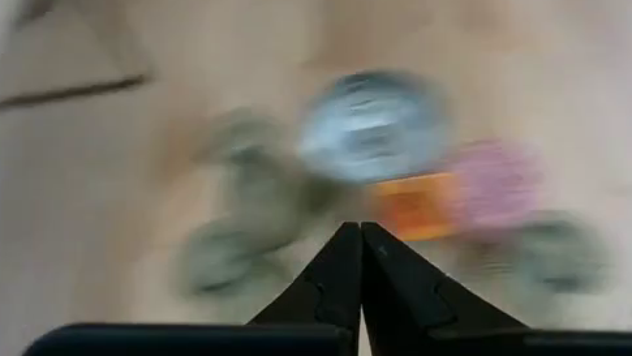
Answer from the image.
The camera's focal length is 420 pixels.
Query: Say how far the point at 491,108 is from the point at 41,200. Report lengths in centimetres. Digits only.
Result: 37.1
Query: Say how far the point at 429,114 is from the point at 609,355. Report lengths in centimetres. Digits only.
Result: 20.2
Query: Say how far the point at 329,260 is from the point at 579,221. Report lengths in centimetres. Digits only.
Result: 26.6
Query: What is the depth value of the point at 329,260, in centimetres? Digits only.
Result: 8.2
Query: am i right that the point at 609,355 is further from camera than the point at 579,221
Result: no
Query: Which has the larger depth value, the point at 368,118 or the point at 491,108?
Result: point at 491,108
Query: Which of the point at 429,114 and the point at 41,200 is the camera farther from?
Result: point at 41,200
